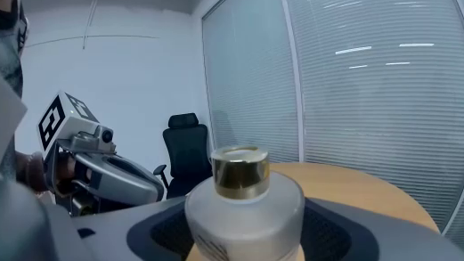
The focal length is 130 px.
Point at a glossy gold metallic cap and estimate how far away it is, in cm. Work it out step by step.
Pixel: (240, 169)
Edge pixels: (213, 172), (269, 172)
Apparent size = 269 − 213 = 56 px
True size ≈ 2.8 cm
Distance = focal length × true size ÷ apparent size = 130 × 2.8 ÷ 56 = 6.5 cm
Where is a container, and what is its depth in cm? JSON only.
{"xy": [243, 242], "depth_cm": 4.8}
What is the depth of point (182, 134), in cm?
145.2
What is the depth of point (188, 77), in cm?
158.4
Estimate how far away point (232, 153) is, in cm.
6.9
